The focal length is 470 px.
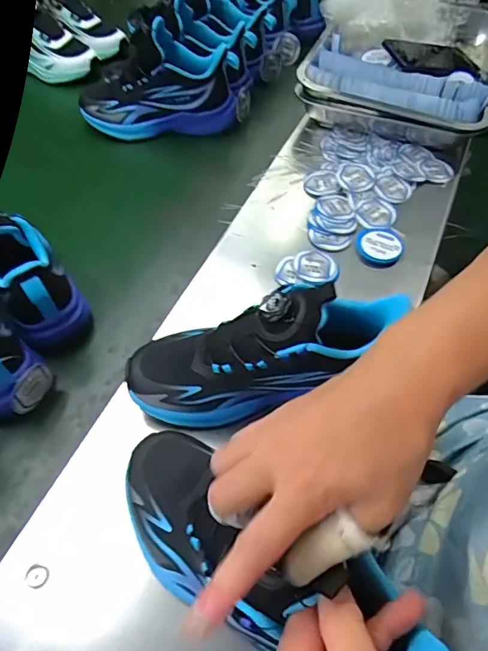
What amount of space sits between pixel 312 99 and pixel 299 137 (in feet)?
0.17

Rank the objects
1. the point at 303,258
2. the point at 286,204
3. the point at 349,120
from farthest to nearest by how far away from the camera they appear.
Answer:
the point at 349,120, the point at 286,204, the point at 303,258

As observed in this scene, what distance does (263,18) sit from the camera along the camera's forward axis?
2.415ft

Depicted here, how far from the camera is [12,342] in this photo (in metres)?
0.43

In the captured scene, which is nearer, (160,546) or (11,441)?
(160,546)

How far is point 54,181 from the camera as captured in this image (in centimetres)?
67.0

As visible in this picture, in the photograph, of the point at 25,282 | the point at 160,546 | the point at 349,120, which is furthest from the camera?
the point at 349,120

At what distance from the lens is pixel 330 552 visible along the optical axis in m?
0.23

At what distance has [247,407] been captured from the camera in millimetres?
396

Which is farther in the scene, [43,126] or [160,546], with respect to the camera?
[43,126]

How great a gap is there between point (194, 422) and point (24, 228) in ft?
0.84

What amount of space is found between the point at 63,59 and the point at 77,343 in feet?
1.80

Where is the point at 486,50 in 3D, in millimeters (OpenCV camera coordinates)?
(393, -447, 759)

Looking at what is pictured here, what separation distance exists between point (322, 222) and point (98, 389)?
317 millimetres

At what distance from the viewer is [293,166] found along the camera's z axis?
2.053ft

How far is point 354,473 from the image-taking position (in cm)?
21.9

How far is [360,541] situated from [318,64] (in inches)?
25.30

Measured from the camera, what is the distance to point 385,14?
2.217 ft

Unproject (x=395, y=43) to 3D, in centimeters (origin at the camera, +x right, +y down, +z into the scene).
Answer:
(22.2, -41.4, 68.7)

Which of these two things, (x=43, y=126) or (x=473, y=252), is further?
(x=473, y=252)

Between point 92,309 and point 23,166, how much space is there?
296mm

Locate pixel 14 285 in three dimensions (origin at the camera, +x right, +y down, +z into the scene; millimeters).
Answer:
(-203, -36, 415)

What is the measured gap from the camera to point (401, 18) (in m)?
0.70
